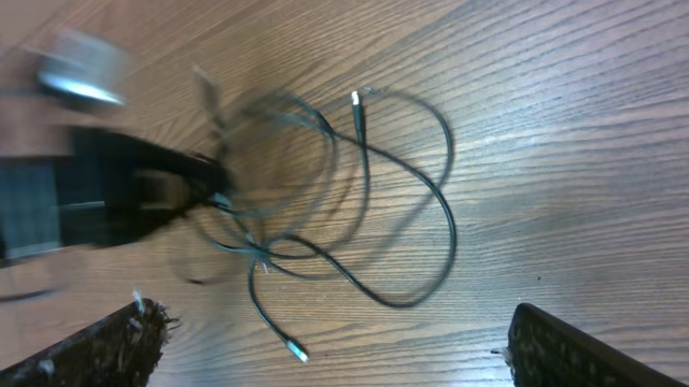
**how far is the small connector near 297,349 in front of gripper along the direction its pointing
Use centimeters. No need to be exact.**
22 centimeters

**I'm aiming for the small connector near 297,349: left or right from here?**
left

